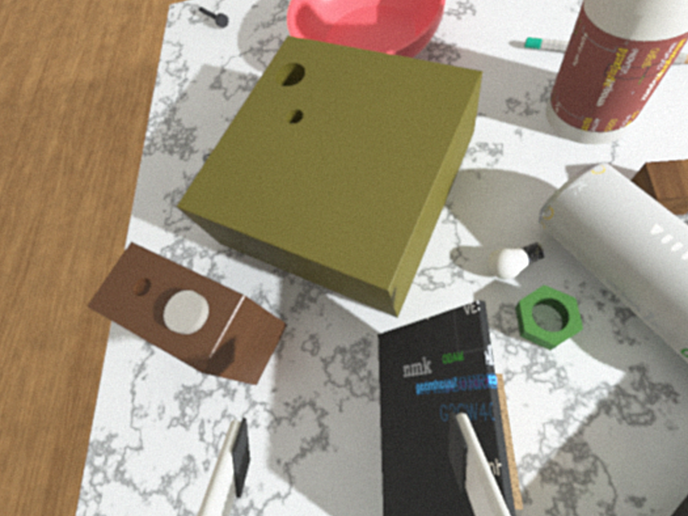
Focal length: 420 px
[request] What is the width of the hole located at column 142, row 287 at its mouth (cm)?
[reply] ~1.1 centimetres.
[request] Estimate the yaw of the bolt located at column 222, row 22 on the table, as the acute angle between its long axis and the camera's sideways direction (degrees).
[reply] ~41 degrees.
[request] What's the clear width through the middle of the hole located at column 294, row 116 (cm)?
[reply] ~1.3 centimetres.
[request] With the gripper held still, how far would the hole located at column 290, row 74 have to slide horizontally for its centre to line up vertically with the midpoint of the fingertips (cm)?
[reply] ~24.4 centimetres.
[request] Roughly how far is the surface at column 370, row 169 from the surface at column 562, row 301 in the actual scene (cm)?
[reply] ~14.1 centimetres.
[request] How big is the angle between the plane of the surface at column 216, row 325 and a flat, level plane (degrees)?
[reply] ~1 degree.
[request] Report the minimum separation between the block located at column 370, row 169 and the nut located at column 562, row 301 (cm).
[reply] ~6.7 centimetres.
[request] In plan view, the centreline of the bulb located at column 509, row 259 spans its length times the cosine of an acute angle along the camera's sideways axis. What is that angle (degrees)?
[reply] ~18 degrees.
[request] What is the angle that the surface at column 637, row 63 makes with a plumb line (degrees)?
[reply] ~0 degrees.
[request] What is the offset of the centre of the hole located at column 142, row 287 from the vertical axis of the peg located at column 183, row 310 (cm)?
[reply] ~3.7 centimetres.
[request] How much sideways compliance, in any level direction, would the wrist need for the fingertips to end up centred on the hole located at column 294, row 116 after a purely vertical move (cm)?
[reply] ~20.3 centimetres.
